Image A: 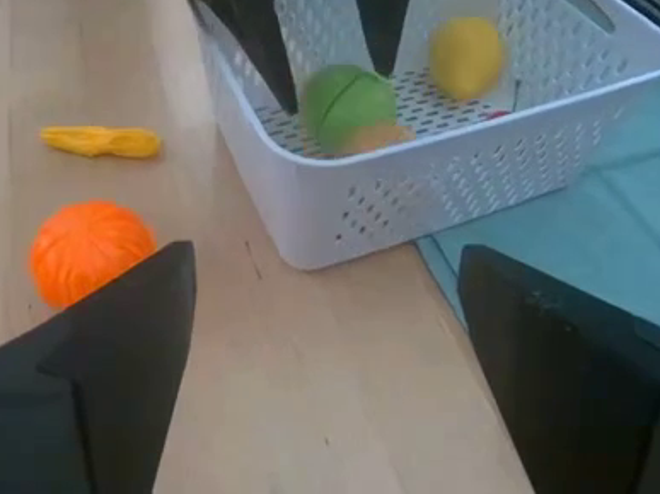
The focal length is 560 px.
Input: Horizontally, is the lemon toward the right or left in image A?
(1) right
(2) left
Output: (1)
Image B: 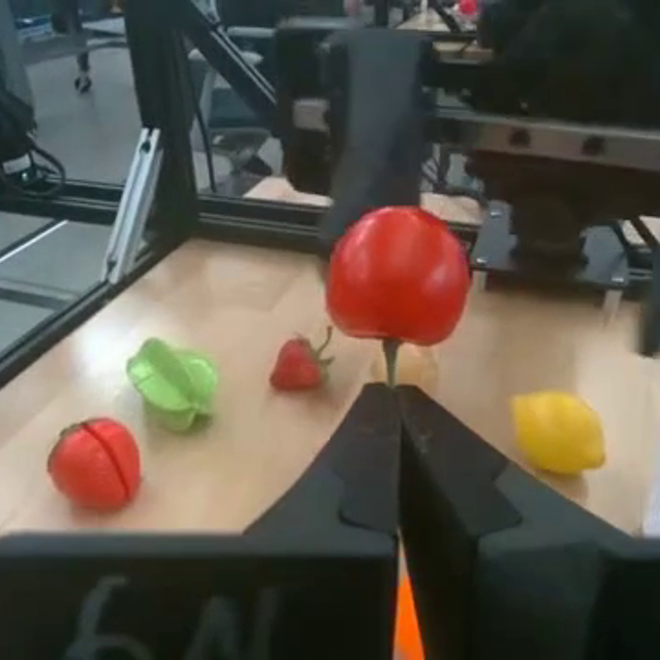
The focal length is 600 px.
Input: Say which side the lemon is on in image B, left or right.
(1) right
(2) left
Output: (1)
